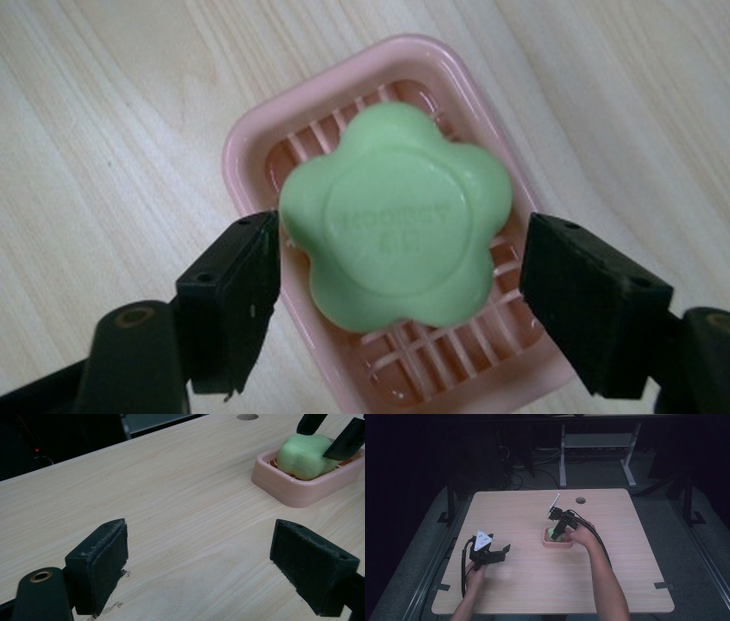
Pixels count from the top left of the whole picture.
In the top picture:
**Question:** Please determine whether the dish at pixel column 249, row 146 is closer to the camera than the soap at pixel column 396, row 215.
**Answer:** no

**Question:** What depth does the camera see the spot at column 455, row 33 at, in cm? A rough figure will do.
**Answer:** 15cm

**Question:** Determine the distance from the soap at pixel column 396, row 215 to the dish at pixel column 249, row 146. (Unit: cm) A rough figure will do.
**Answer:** 5cm

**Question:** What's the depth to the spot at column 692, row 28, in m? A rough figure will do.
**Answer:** 0.14m

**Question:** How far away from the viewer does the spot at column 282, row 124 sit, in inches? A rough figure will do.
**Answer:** 5in

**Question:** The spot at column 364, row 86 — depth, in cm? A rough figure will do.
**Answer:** 12cm

